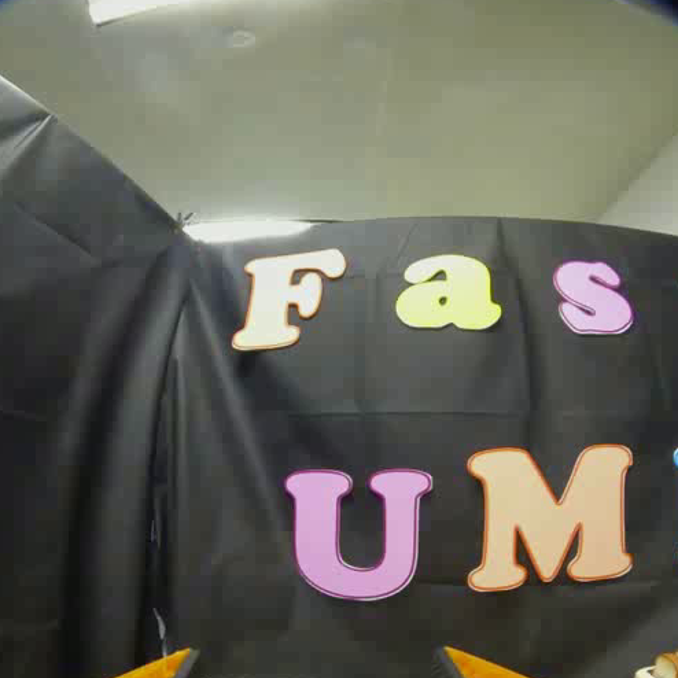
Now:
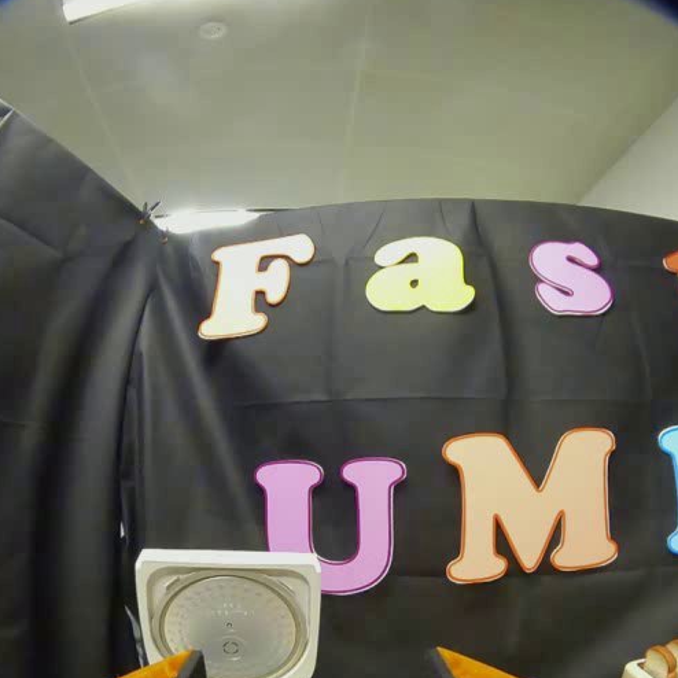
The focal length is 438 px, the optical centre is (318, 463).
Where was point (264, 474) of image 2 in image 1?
[294, 482]
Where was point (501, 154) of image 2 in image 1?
[525, 170]
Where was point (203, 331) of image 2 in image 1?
[237, 342]
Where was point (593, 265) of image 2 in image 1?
[615, 285]
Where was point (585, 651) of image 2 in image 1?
[598, 661]
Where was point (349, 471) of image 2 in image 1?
[377, 481]
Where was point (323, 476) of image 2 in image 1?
[351, 486]
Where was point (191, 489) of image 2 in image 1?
[222, 495]
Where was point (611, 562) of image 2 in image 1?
[625, 573]
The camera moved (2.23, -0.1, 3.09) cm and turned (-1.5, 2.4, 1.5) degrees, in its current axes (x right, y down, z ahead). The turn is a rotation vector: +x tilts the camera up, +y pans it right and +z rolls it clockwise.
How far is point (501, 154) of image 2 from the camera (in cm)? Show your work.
Match in image 1: (525, 170)
Lens distortion: too large to triangulate
Depth by eye ~ 132.0 cm
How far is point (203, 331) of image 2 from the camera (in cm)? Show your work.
Match in image 1: (237, 342)
Lens distortion: too large to triangulate
Depth by eye ~ 97.6 cm
